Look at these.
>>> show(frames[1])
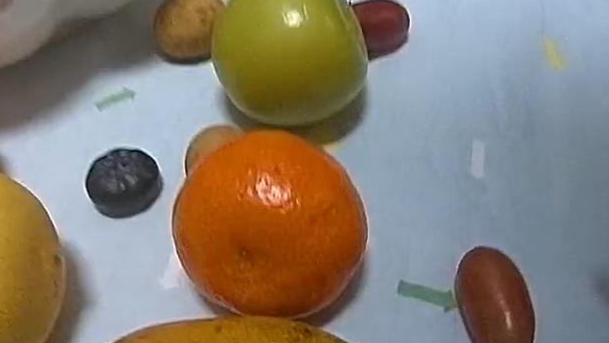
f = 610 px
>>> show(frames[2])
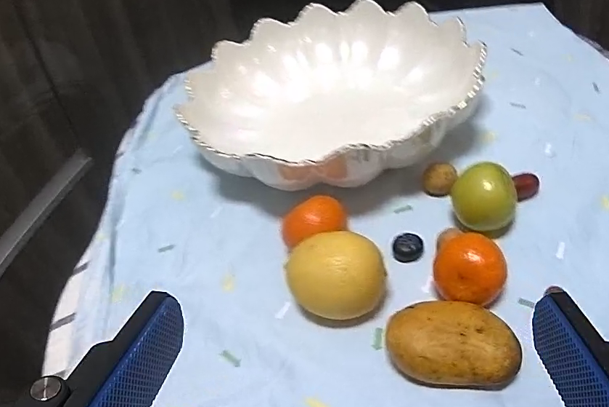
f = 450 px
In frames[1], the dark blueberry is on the left.
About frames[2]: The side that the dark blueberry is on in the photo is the right.
